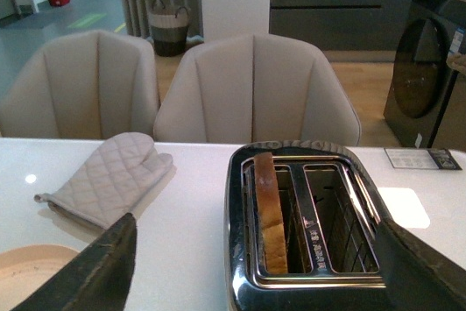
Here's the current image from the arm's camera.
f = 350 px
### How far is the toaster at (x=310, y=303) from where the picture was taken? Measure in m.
0.250 m

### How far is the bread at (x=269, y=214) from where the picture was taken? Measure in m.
0.305 m

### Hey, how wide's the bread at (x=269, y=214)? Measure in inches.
0.8 in

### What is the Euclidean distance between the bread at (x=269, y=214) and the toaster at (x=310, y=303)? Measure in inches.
3.2 in

